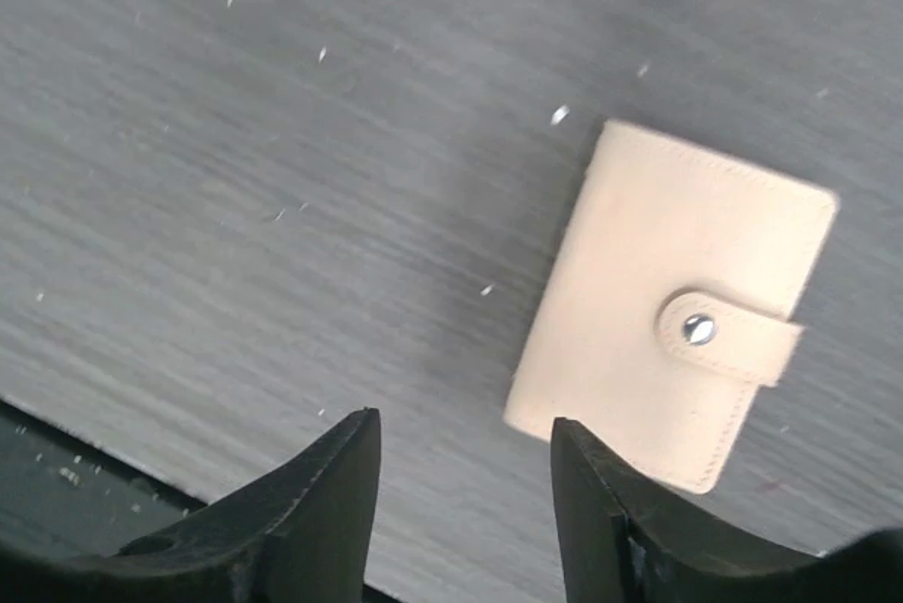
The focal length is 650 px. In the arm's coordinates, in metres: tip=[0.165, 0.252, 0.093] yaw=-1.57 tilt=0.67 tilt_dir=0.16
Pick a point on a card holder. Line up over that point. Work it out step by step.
Card holder: pixel (664, 334)
Going straight down, the gripper lands at: (492, 356)
Offset right in the picture ~ 0.056 m
Offset up in the picture ~ 0.012 m
Picture right, in the arm's axes = (cos(yaw), sin(yaw)) = (cos(-1.57), sin(-1.57)) = (0.001, -1.000)
Picture up, in the arm's axes = (-sin(yaw), cos(yaw)) = (1.000, 0.001)
Move = offset right * picture right + offset up * picture up = 0.056 * (0.001, -1.000) + 0.012 * (1.000, 0.001) = (0.012, -0.056) m
Target = tip + move = (0.165, 0.252) + (0.012, -0.056) = (0.177, 0.196) m
Distance to move = sqrt(0.012**2 + (-0.056)**2) = 0.057 m
Already lined up (within 0.02 m)? 0.057 >= 0.02, so no
